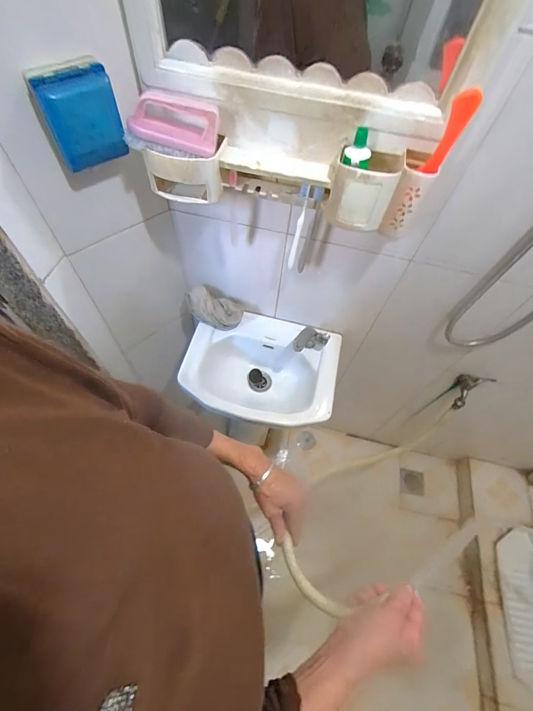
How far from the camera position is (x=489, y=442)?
120.9 cm

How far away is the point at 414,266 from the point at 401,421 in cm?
71.6

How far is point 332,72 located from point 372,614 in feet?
2.265

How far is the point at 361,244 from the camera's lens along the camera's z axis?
63.7cm

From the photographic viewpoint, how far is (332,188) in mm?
506

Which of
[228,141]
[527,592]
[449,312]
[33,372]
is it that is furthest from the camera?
[527,592]

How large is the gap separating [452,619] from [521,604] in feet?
0.758

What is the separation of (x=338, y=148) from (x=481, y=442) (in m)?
1.198

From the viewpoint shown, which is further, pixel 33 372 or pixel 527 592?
pixel 527 592

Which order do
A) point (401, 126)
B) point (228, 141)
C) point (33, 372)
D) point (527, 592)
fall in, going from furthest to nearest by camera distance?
point (527, 592) > point (228, 141) > point (401, 126) > point (33, 372)

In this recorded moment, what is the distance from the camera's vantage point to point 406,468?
136.4cm

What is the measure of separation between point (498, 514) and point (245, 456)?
4.047ft

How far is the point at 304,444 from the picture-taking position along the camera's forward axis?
1.348 meters

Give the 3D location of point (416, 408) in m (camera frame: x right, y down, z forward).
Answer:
(0.516, 0.183, 1.116)

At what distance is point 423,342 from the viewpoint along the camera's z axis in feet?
2.807

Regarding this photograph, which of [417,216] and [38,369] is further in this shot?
[417,216]

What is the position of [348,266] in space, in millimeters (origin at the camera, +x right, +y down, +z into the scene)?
(176, -191, 695)

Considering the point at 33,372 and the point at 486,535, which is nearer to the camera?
the point at 33,372

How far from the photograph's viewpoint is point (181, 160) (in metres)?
0.480

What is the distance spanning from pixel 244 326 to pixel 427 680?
1226 millimetres

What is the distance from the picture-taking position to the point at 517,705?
0.935 metres

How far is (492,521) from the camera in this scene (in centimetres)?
119.9

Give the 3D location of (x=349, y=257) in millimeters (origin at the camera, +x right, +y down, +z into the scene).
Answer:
(173, -204, 673)
